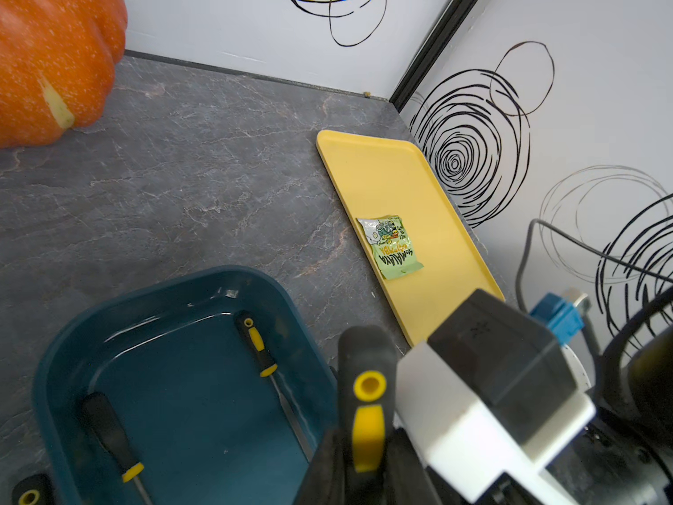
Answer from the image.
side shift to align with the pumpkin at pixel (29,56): left by 0.231 m
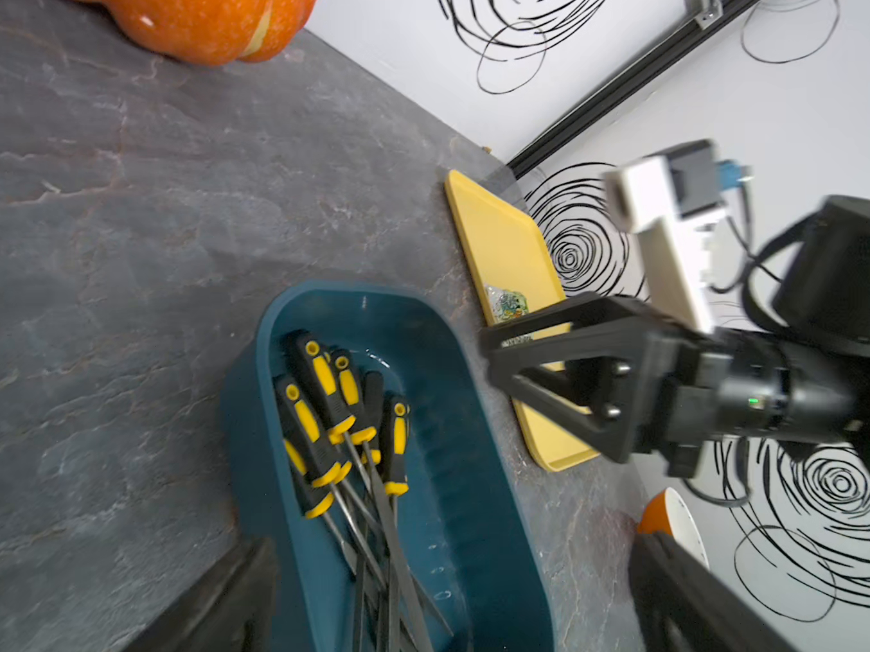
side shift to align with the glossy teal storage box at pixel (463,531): right by 0.008 m
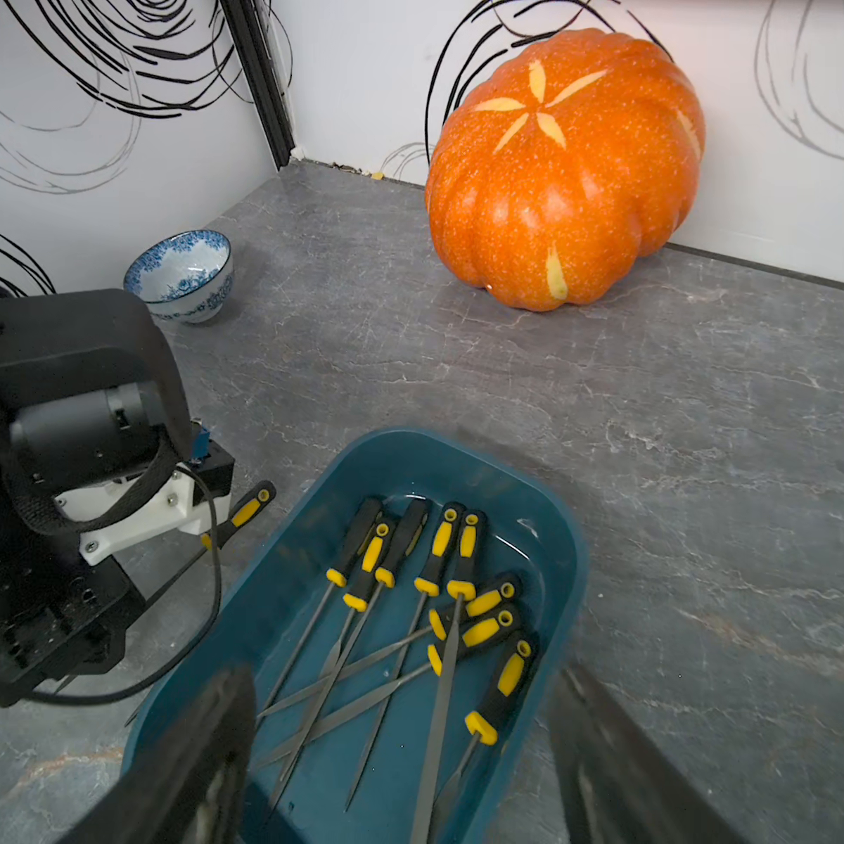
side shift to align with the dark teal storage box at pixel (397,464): left by 0.005 m
